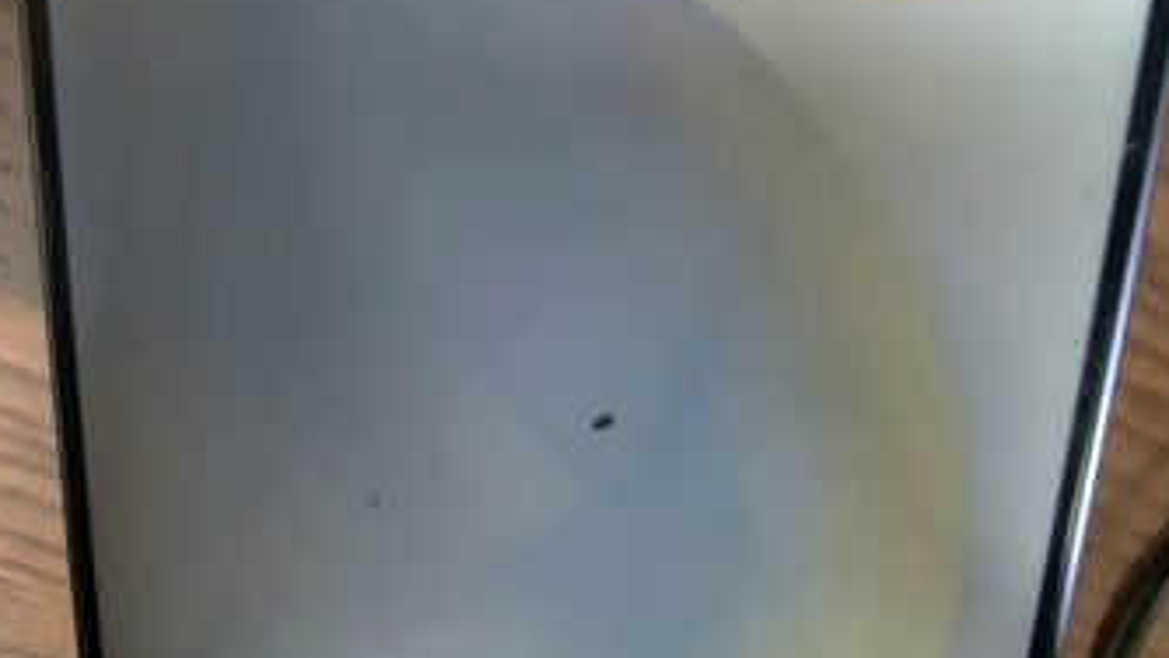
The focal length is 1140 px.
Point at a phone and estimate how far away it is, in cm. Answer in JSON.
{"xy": [607, 43], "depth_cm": 7.4}
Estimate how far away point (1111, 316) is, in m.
0.07
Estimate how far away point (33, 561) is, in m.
0.19
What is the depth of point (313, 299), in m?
0.08
